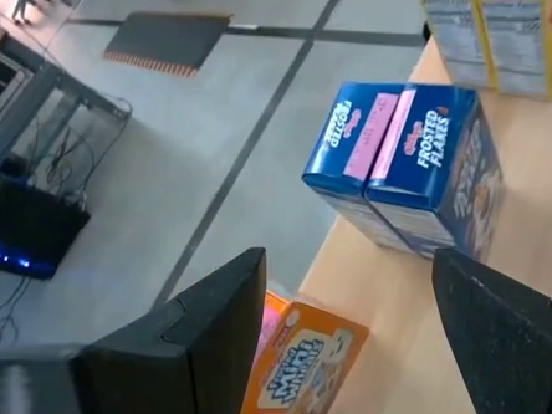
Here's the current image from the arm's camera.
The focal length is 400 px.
Q1. If the photo were rotated a quarter turn counterclockwise, would the blue cereal box seen at [435, 183] end up nearer the bottom or top?
A1. Top

Q2. If a marble started at the yellow cereal box seen at [460, 50] and rolled straight toward the right edge of the photo, would it cross the photo's centre line?
A2. No

